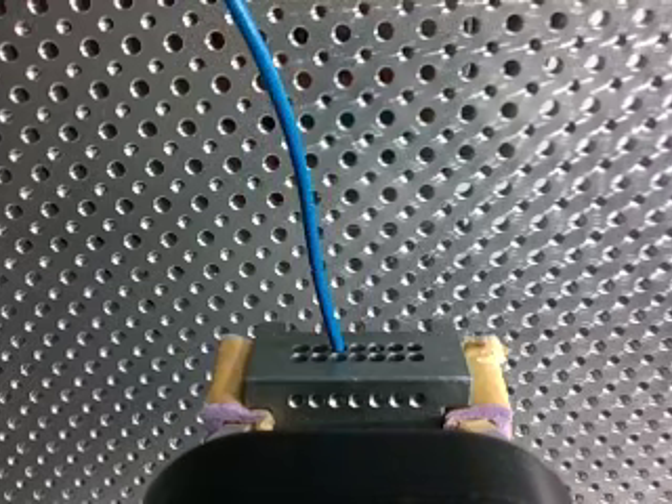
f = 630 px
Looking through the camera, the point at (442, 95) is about 30 cm away.
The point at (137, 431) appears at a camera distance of 39 cm.
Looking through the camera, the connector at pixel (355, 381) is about 10 cm away.
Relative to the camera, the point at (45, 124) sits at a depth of 32 cm.
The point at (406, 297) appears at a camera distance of 35 cm.
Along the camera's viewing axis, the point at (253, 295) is 36 cm out.
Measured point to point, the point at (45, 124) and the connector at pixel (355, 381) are 28 cm apart.
